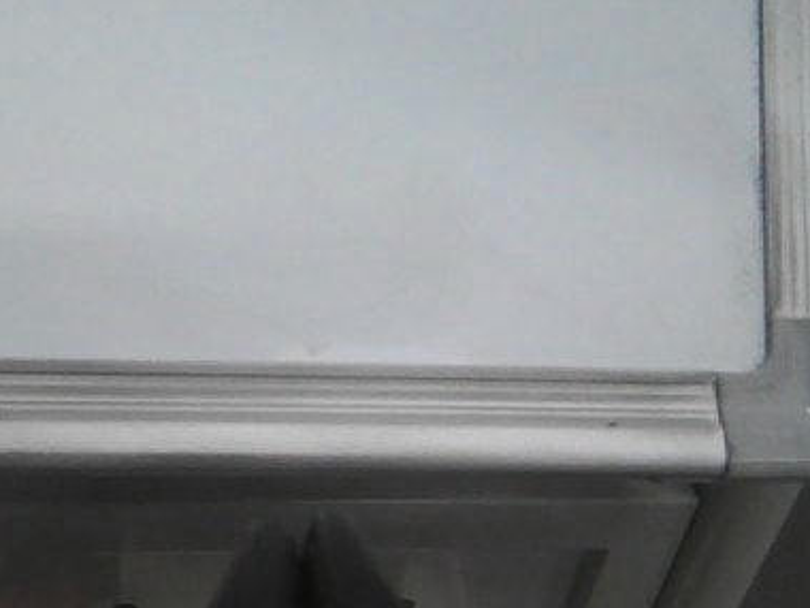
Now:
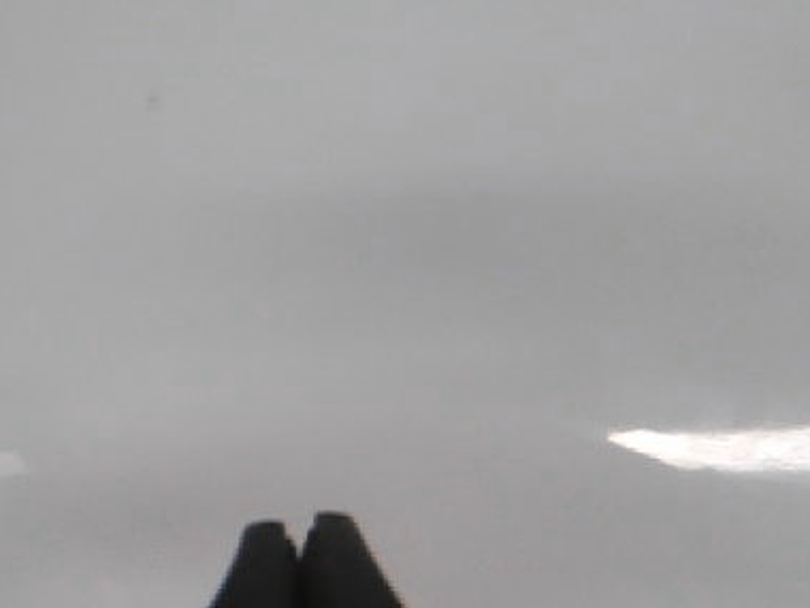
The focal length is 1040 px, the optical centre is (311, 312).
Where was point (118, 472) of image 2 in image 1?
out of view
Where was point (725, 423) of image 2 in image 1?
[296, 30]
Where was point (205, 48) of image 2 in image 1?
out of view
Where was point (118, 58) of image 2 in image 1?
out of view
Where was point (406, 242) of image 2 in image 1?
out of view
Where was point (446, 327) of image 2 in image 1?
out of view
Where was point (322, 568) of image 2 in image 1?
on the gripper
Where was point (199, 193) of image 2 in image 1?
out of view
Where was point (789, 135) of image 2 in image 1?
out of view
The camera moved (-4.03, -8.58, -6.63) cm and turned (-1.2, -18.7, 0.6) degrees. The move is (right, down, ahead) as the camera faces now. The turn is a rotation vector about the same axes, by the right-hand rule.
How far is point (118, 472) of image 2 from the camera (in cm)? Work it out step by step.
Match in image 1: out of view, so can't triangulate
Estimated depth ≈ 29.3 cm
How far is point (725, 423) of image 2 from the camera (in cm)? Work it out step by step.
Match in image 1: (296, 30)
Lens distortion: small
Corrected for the turn = (296, 30) rotated by (1.2, 18.7, -0.6) degrees = (644, -10)
Shift in y = -10 - 423 = -433 px
Pixels from centre = -10 - 312 = -322 px
Depth = (focal length · move down - pixels from centre · move ahead) / shift = (1040 · (-8.58) - (-322) · (-6.63)) / (-433) = (-8923.2 - 2134.86) / (-433) = -11058.06 / (-433) = 25.5 cm
